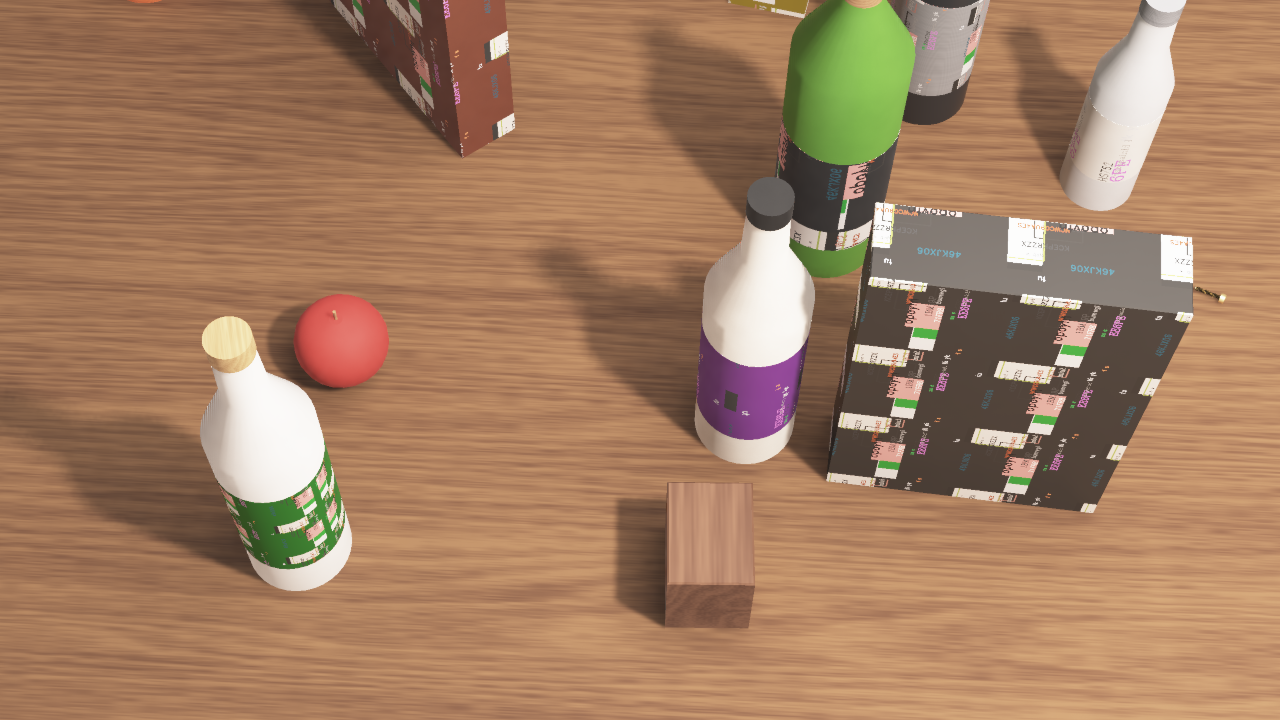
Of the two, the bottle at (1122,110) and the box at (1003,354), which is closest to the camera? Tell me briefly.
The box sits closer.
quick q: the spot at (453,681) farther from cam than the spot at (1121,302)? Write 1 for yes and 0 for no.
1
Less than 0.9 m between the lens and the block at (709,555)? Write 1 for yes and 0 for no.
0
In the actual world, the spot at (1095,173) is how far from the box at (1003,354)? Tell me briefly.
0.34 m
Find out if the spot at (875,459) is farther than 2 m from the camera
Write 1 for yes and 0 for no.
0
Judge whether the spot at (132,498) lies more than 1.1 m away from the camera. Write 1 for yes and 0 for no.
1
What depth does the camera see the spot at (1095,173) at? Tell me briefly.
Roughly 1.52 m.
